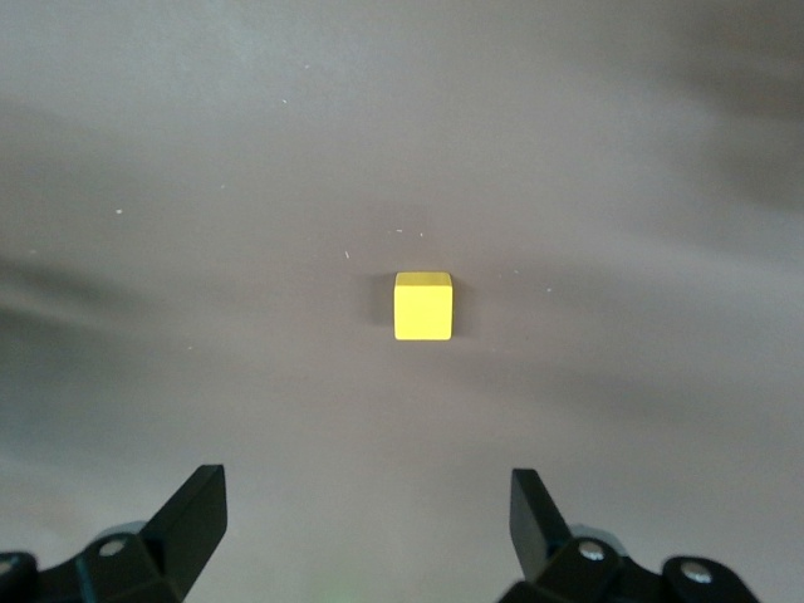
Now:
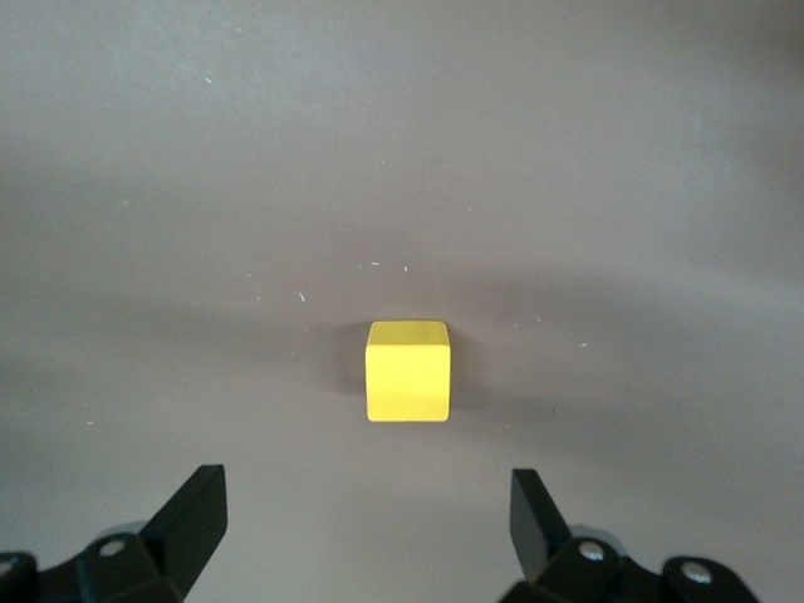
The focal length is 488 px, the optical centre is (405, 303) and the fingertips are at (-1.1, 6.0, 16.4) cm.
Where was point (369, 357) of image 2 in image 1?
[396, 296]
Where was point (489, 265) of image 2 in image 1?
[482, 233]
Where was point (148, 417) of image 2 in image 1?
[229, 344]
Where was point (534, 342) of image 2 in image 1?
[514, 288]
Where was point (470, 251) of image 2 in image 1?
[468, 223]
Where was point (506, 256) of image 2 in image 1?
[495, 227]
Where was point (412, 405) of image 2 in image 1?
[426, 328]
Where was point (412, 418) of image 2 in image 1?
[425, 338]
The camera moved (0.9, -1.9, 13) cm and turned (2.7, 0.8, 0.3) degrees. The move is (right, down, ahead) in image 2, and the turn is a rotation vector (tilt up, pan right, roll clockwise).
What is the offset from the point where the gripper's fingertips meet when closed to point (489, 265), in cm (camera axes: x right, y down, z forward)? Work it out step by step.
Same point in image 1: (482, 233)
Lens distortion: small, but the shift is too small to rely on once the turn is undone
Estimated depth: about 31.9 cm
Right of the camera = (x - centre x) * depth / focal length = (489 - 405) * 31.9 / 488 = 5.5 cm
Down from the camera = (y - centre y) * depth / focal length = (265 - 303) * 31.9 / 488 = -2.5 cm
From the fingertips = (right, down, depth) - fingertips = (5.5, -2.5, 31.9) - (-1.1, 6.0, 16.4) = (6.6, -8.5, 15.5) cm
Between the fingers? no
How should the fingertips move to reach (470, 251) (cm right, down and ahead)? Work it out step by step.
Same point in image 1: (468, 223)
Lens distortion: small, but the shift is too small to rely on once the turn is undone
Estimated depth: about 31.6 cm
Right of the camera = (x - centre x) * depth / focal length = (470 - 405) * 31.6 / 488 = 4.2 cm
Down from the camera = (y - centre y) * depth / focal length = (251 - 303) * 31.6 / 488 = -3.4 cm
From the fingertips = (right, down, depth) - fingertips = (4.2, -3.4, 31.6) - (-1.1, 6.0, 16.4) = (5.3, -9.4, 15.2) cm
Between the fingers? no
